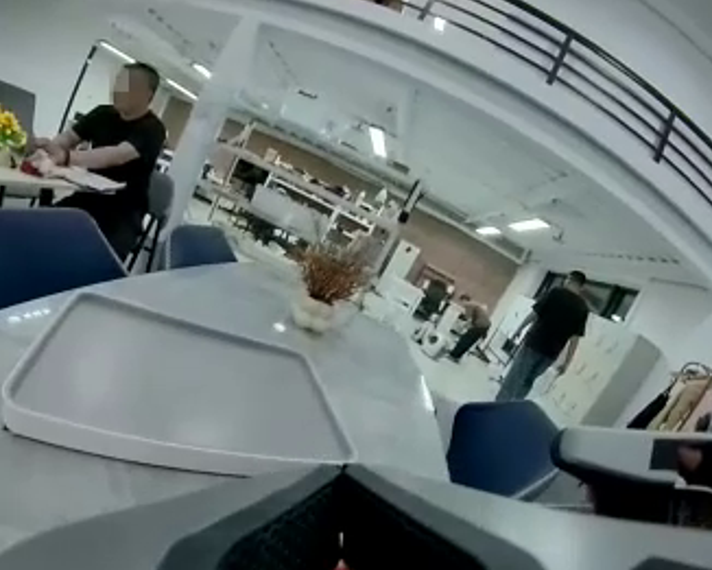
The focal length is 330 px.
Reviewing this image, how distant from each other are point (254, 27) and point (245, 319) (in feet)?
10.28

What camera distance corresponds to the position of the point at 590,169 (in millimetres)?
2383

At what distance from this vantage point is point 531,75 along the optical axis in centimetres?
227.9

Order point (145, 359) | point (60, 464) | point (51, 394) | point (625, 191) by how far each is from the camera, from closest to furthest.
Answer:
point (60, 464)
point (51, 394)
point (145, 359)
point (625, 191)

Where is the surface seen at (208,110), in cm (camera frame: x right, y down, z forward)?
(-130.7, -160.1, 266.1)

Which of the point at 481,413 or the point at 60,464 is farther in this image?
the point at 481,413

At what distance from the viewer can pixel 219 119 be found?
2.76 m

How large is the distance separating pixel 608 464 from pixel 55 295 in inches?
25.44

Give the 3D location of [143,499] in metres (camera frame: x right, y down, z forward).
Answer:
(-0.181, 0.181, 0.216)

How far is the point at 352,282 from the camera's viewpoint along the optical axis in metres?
0.77

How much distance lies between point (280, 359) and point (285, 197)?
2.45m

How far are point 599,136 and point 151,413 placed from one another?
327.3 cm

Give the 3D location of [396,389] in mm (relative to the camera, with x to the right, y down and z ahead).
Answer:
(92, 233, 711)

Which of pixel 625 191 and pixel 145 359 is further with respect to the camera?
pixel 625 191

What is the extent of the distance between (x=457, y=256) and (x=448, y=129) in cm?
213.9

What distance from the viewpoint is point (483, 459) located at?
0.77m

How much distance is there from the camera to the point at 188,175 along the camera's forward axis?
2804mm

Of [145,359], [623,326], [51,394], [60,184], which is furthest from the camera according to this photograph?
[623,326]

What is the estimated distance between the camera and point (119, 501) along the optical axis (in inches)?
7.90

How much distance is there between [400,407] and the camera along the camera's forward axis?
0.64m

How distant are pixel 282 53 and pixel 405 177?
2.48 metres

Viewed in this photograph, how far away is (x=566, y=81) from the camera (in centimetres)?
248.0

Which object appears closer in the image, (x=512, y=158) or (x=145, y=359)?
(x=145, y=359)
